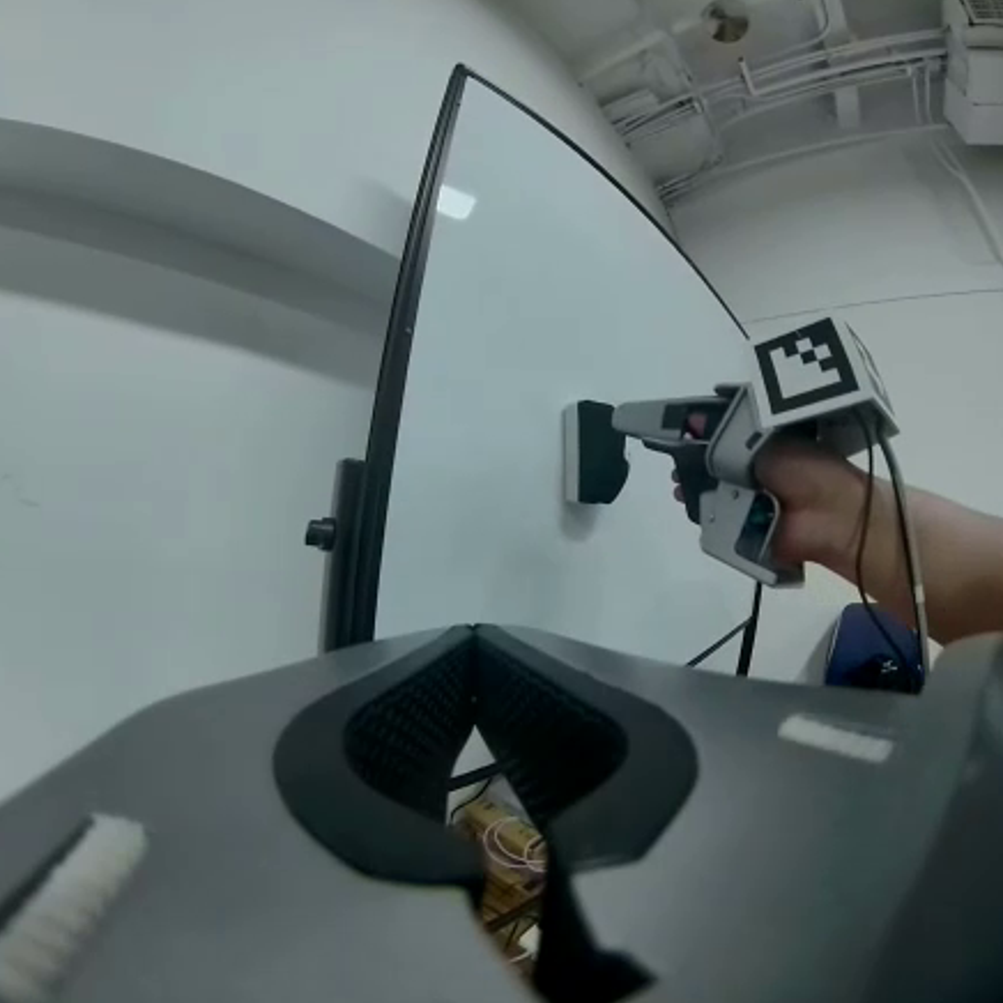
(1) what is distance of the eraser at (599, 454) to the camera
Solution: 36.7 cm
(2) The eraser at (599, 454), length end to end?
Solution: 11.4 cm
